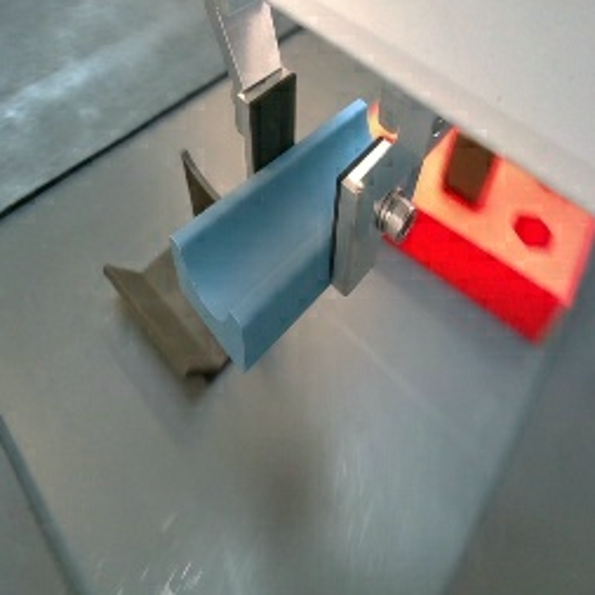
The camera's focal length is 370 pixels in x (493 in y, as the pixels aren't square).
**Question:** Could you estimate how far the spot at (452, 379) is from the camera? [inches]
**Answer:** 12.5

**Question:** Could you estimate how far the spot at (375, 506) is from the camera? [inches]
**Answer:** 10.5

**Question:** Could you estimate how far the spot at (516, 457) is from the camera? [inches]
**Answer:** 10.9

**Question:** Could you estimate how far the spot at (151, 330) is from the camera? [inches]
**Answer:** 11.6

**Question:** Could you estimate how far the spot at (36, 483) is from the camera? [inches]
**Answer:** 10.7

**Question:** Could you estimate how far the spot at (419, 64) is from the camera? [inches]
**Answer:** 2.8

